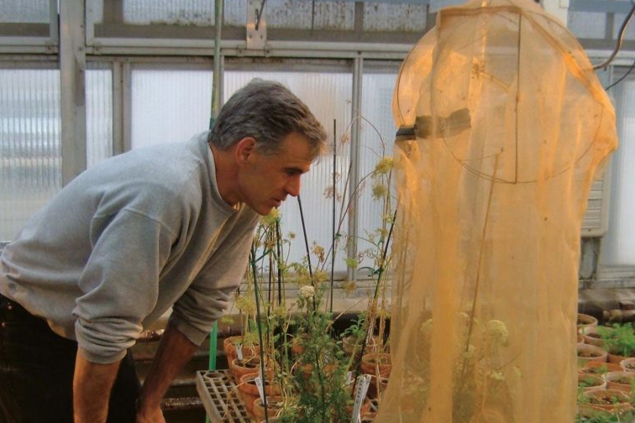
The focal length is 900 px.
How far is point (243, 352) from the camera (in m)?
3.586
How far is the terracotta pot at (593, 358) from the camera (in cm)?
367.4
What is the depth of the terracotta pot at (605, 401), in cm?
298.6
